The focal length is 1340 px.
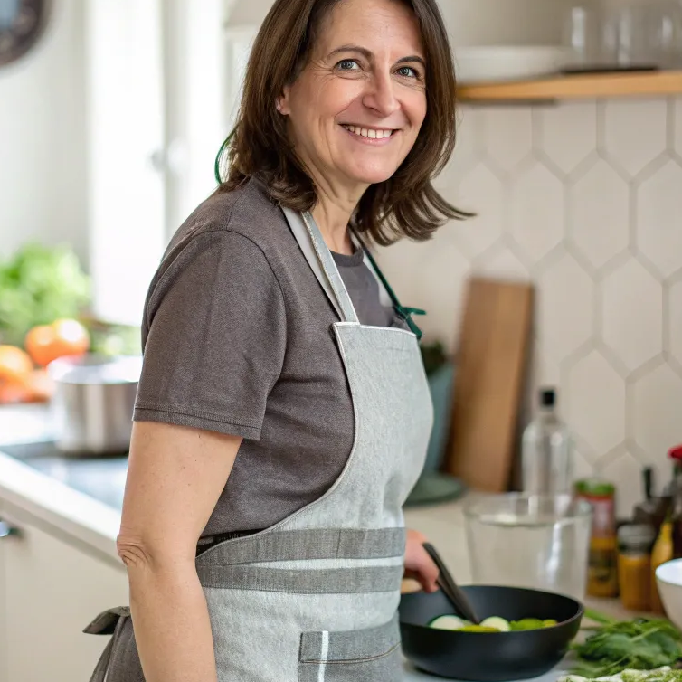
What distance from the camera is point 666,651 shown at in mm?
1585

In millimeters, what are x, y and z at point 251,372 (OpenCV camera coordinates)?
(-85, 30, 1279)

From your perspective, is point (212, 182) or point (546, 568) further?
point (212, 182)

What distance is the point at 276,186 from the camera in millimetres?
1393

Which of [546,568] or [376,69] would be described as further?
[546,568]

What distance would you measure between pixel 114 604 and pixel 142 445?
94 centimetres

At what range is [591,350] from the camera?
2339mm

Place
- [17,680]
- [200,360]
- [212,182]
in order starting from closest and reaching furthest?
[200,360] < [17,680] < [212,182]

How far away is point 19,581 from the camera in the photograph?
2.48 meters

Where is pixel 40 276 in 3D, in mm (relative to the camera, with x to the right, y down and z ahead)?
(-854, -184, 3830)

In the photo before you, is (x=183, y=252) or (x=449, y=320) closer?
(x=183, y=252)

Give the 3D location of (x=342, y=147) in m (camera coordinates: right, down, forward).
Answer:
(0.00, -0.20, 1.40)

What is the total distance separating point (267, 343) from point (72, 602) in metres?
1.14

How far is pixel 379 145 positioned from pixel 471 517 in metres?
0.68

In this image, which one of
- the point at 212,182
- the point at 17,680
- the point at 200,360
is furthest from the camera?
the point at 212,182

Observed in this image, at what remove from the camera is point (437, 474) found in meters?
2.60

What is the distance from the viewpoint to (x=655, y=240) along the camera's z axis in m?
2.18

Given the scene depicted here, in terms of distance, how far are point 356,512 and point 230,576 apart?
0.15m

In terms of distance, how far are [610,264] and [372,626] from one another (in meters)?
1.02

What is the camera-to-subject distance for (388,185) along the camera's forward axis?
5.30 feet

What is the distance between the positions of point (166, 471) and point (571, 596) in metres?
0.78

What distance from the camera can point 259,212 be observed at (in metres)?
1.36

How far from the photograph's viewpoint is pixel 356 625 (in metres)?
1.44
